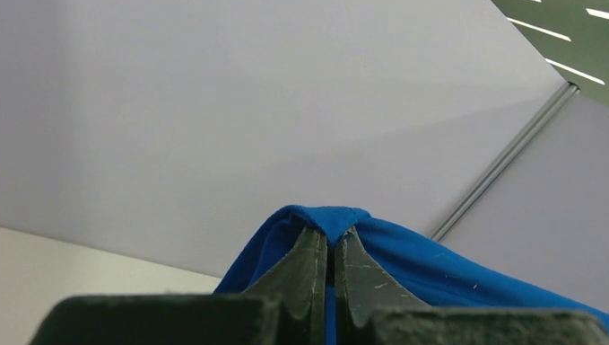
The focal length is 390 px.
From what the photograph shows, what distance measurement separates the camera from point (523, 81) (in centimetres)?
95.4

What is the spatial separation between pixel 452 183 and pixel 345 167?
344 millimetres

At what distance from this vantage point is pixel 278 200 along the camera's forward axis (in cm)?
97.0

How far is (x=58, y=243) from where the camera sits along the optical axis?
2.844 ft

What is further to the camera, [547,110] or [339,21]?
[547,110]

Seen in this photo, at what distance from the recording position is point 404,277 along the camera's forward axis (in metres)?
0.165

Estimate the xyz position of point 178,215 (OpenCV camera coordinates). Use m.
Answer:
(-0.294, 0.100, 0.925)

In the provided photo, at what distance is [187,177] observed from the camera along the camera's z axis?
0.877 m

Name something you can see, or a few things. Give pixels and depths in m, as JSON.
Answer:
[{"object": "blue cloth", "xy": [410, 258], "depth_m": 0.162}]

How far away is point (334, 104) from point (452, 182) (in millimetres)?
457

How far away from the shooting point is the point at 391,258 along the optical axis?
0.532 ft

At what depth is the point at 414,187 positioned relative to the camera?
3.462 ft

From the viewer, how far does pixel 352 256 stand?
102 mm

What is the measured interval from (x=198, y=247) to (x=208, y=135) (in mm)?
316

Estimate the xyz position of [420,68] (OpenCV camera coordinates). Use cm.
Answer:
(26.1, -23.4, 85.9)

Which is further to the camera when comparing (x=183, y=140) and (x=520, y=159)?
(x=520, y=159)

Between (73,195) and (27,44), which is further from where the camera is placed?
(73,195)

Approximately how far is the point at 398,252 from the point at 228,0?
657mm
